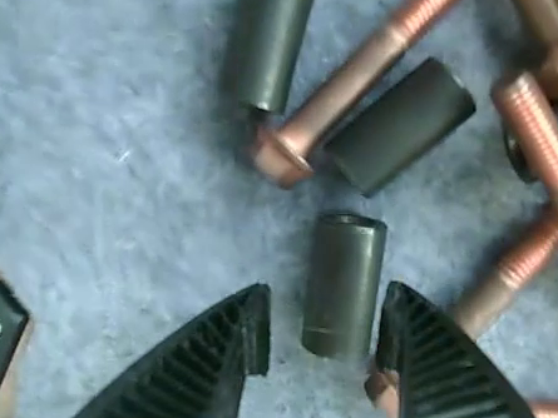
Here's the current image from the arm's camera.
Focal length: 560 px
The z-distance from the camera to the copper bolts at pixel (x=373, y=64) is 13.4 cm.
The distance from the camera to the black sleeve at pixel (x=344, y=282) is 13.8 cm.
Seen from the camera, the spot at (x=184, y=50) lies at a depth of 14.7 cm.
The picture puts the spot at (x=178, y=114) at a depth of 14.9 cm.
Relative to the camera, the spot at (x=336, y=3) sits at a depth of 14.2 cm.
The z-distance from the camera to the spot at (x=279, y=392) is 15.8 cm.
